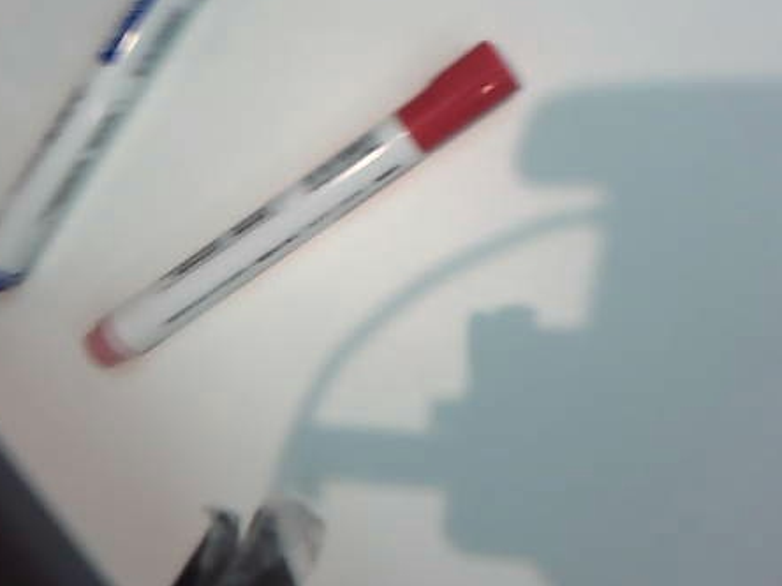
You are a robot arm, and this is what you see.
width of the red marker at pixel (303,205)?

Probably around 16 millimeters.

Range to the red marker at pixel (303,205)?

Somewhere near 237 millimeters.

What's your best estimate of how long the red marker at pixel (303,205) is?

Roughly 152 millimeters at its longest.

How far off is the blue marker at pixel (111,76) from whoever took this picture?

Somewhere near 244 millimeters.

